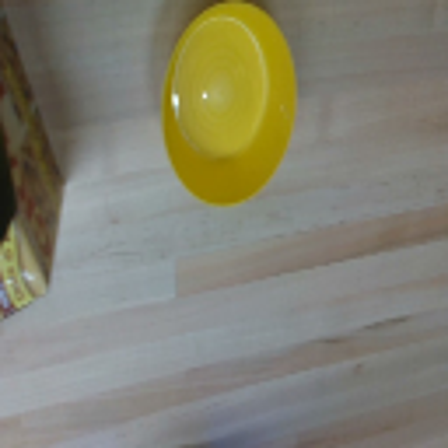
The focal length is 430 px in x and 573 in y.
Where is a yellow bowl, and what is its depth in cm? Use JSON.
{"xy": [232, 92], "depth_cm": 39.8}
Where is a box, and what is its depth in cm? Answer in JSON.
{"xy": [33, 187], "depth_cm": 30.6}
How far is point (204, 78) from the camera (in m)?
0.388
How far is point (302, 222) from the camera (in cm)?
46.5
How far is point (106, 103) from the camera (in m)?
0.375
